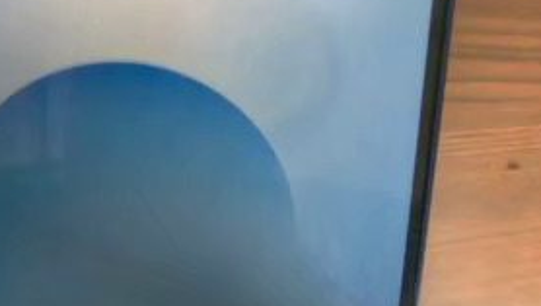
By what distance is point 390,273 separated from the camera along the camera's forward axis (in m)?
0.08

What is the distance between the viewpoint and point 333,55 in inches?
3.00

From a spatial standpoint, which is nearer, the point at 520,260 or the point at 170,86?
the point at 170,86

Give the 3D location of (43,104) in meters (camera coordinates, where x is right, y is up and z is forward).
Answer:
(-0.026, 0.006, 0.071)

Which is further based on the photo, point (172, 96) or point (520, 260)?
point (520, 260)

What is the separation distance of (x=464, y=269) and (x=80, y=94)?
0.980 ft

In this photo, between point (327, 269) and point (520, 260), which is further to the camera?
point (520, 260)

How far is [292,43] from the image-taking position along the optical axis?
0.246 feet

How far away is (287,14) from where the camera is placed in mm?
74

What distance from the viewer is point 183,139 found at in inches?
2.94

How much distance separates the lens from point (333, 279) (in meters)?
0.08

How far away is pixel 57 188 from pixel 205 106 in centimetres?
2.0

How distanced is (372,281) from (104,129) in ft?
0.13

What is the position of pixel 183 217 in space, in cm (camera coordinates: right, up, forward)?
(-1.0, -0.8, 7.6)

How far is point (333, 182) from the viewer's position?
0.08 m

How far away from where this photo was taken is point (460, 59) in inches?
11.79

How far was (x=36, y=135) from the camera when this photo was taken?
0.07m

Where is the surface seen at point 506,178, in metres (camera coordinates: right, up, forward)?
(0.112, -0.014, 0.337)
